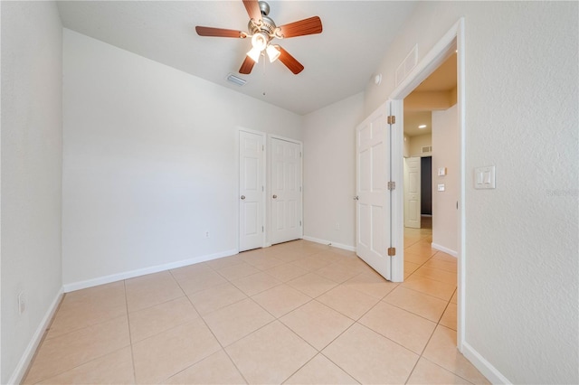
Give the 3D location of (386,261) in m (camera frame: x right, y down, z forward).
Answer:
(1.10, 0.78, 2.21)

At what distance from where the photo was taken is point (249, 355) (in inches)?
47.1

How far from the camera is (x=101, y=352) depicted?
1233 millimetres

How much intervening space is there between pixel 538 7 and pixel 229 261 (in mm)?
3297

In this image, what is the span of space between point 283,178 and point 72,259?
2953mm

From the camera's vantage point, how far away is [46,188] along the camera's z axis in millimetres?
1558

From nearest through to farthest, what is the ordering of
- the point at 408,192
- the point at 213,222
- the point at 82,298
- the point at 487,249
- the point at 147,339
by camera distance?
the point at 487,249
the point at 147,339
the point at 82,298
the point at 213,222
the point at 408,192

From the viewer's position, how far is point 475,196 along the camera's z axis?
1.11 meters

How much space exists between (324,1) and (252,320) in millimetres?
2752

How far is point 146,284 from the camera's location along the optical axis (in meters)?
2.13

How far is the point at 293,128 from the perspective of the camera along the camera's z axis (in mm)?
4035

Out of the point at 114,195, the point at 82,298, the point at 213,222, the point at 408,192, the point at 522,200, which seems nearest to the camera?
the point at 522,200

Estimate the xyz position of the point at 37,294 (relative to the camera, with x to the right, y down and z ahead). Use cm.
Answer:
(-175, 71, 135)

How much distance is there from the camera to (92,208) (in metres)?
2.08

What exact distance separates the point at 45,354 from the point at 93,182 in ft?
5.05

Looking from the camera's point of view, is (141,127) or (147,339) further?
(141,127)

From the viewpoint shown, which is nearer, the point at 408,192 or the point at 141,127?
the point at 141,127

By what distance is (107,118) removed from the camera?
216cm

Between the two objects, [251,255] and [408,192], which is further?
[408,192]

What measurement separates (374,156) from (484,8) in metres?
1.51

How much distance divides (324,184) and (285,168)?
0.83 meters

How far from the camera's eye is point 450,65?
270 centimetres

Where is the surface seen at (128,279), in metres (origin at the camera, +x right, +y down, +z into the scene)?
(-1.83, 1.00, 2.23)
